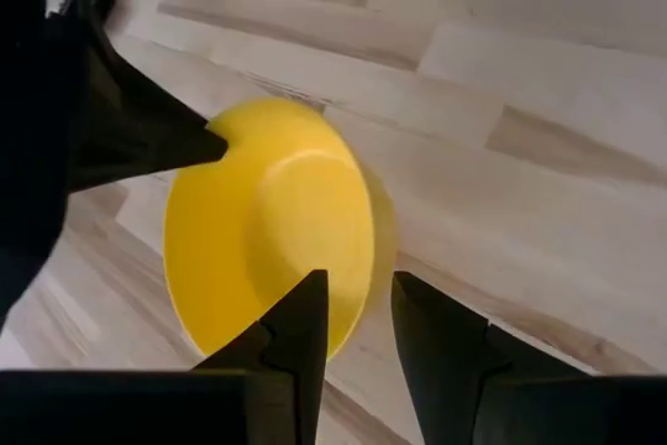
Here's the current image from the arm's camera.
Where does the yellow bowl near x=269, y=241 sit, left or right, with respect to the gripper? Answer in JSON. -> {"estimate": "left"}
